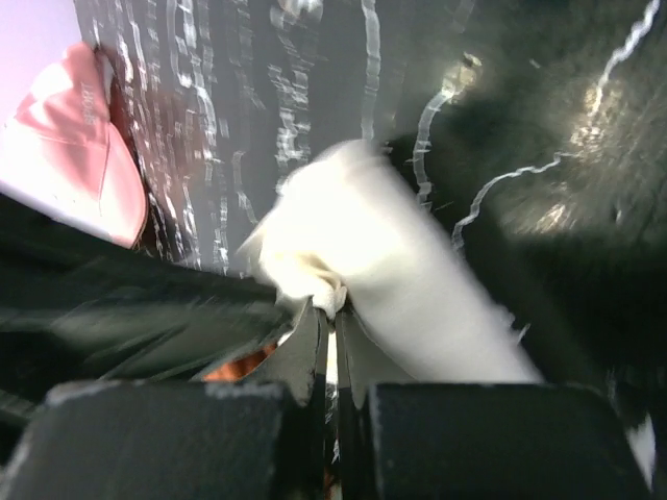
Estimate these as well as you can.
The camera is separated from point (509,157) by 0.098 metres.
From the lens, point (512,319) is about 0.110 metres away.
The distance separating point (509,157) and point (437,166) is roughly 0.023 metres.
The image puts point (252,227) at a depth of 0.237 metres.
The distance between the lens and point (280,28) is 0.161 metres.
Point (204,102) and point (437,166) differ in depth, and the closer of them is point (437,166).
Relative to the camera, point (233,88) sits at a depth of 0.209 metres.
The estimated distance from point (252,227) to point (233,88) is 0.076 metres.
